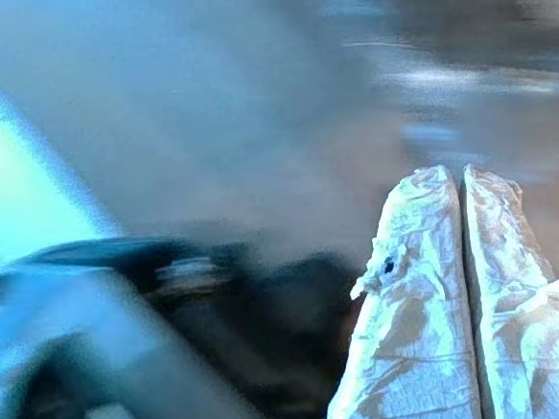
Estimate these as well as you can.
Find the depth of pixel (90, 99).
877 mm
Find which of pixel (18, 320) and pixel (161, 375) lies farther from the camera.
pixel (18, 320)
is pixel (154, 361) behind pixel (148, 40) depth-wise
no
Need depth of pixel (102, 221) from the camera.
928 mm
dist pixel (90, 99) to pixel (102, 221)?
169 mm
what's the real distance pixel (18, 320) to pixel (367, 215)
340 mm
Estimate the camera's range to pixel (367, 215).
662 mm
